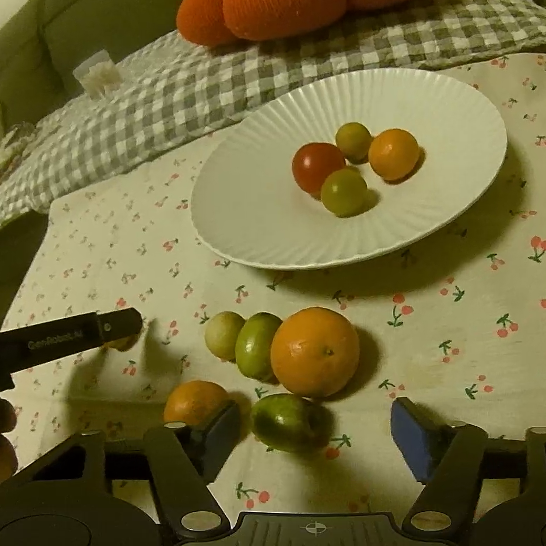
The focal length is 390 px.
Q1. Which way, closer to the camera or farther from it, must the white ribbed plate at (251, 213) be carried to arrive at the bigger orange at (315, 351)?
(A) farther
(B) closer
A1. B

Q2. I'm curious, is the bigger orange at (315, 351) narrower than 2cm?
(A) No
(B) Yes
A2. A

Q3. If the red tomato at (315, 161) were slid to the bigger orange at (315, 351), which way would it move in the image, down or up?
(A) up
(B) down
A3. B

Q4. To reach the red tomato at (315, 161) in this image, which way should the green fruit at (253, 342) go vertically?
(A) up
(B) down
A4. A

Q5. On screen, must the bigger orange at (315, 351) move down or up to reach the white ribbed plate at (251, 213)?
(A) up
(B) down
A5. A

